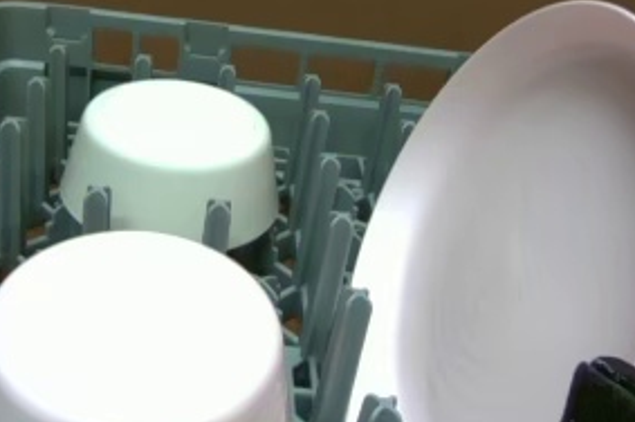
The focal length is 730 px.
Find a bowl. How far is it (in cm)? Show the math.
Location: (173, 138)
Endpoints: (75, 141), (274, 175)
Apparent span = √((274 - 75)² + (175 - 141)²) = 202 px
Real span ≈ 10.1 cm
Depth = focal length · real span / apparent span = 730 · 10.1 / 202 = 36.5 cm
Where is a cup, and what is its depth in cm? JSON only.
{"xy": [129, 362], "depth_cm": 22.1}
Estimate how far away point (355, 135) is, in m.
0.50
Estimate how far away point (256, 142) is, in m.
0.37
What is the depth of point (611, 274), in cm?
22.0
